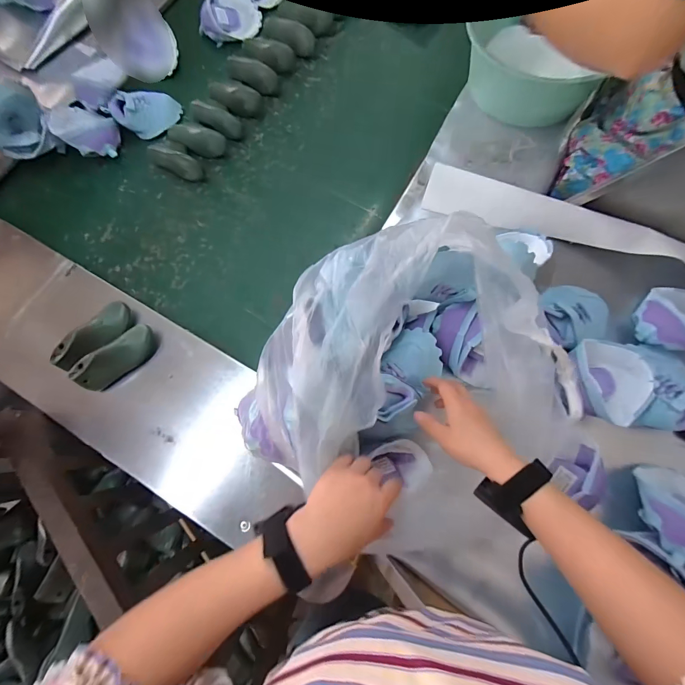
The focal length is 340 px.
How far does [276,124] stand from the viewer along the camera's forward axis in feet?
2.55

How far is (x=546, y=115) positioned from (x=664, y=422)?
0.60 m

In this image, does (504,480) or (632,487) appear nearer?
(504,480)

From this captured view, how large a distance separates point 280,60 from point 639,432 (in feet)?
3.39

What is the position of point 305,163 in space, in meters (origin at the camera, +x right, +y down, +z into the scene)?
(-0.079, -0.384, 0.740)

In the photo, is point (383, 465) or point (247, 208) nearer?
point (383, 465)

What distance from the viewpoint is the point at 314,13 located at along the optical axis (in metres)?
0.80

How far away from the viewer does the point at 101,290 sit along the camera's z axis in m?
0.74

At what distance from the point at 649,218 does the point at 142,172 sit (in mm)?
1001

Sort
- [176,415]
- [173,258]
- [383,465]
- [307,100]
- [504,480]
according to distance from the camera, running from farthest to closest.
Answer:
1. [307,100]
2. [173,258]
3. [176,415]
4. [383,465]
5. [504,480]

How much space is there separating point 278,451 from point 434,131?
71.6cm

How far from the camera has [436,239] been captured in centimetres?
31.7

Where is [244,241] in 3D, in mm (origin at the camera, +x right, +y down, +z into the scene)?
(-196, -201, 686)

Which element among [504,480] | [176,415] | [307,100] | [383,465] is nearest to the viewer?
[504,480]

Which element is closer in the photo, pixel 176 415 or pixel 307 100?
pixel 176 415

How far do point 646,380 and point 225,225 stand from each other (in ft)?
2.54

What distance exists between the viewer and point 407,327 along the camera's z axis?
0.54 meters

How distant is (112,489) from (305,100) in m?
1.01

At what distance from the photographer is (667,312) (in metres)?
0.53

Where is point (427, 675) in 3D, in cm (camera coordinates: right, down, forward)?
(4.9, 19.4, 20.1)

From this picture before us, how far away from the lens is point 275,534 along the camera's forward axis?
31.1 cm

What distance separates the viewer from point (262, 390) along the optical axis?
1.441 ft

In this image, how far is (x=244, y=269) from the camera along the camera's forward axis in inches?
26.03
